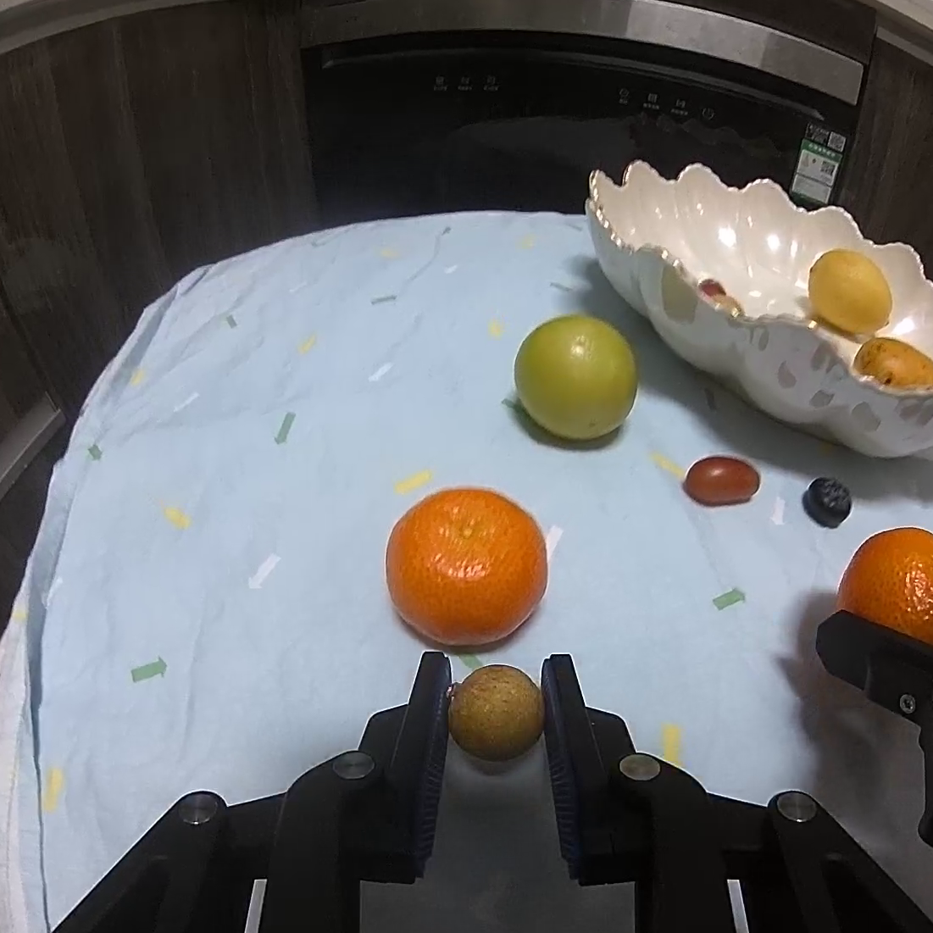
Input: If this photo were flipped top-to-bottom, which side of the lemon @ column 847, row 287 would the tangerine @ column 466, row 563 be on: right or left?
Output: left
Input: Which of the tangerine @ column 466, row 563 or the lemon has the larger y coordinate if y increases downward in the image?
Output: the tangerine
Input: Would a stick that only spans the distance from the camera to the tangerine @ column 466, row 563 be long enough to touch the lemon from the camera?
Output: no
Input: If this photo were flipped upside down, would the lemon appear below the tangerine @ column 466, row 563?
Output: yes
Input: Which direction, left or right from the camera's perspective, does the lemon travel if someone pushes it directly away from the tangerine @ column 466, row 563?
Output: right
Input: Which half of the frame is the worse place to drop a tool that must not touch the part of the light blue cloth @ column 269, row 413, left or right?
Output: left
